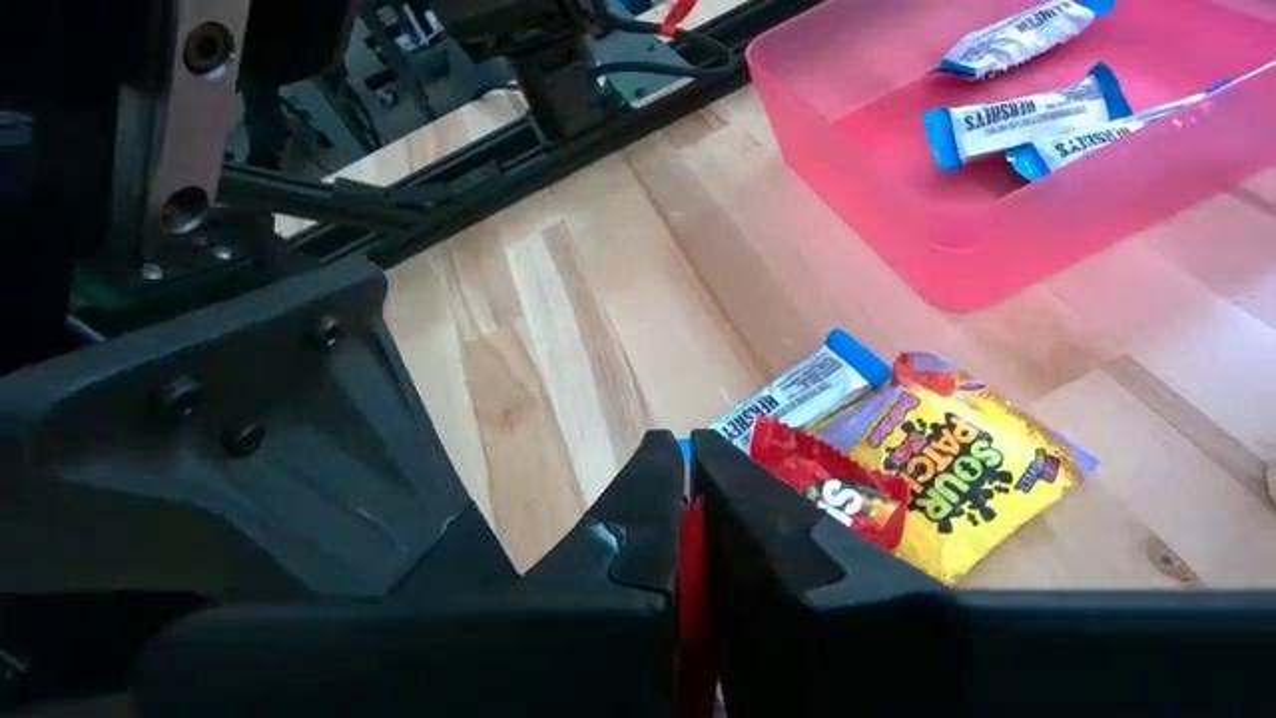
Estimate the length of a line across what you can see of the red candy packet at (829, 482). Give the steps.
Real size ~ 6.1 cm
Edges: (753, 444), (904, 520)
Size in pixels = sqrt((904 - 753)**2 + (520 - 444)**2) = 169 px
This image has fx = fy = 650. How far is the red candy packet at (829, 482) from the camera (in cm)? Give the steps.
Depth = focal length * real size / size in pixels = 650 * 6.1 / 169 = 23.5 cm
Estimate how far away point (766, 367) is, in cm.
29.8
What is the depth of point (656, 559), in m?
0.06
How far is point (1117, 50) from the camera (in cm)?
34.8
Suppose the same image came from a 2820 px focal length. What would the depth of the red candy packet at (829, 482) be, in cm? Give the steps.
Depth = focal length * real size / size in pixels = 2820 * 6.1 / 169 = 101.8 cm
